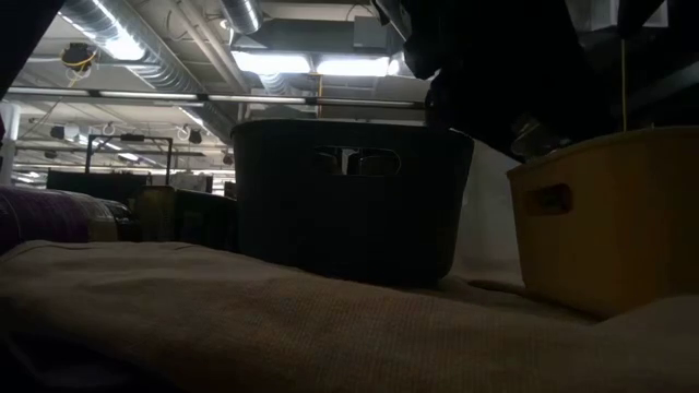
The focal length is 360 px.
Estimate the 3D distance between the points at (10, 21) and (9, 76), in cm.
5.9
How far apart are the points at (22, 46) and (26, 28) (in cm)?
1.9
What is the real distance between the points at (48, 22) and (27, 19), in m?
0.016
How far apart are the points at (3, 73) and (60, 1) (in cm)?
9.3
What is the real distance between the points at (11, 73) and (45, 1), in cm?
8.3
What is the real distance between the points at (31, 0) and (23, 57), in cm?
5.9
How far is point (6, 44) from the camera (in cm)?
34.3
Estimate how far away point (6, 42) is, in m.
0.342
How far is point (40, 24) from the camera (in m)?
0.351
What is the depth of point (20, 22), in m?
0.339
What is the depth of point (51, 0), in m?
0.344
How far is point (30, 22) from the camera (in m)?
0.344
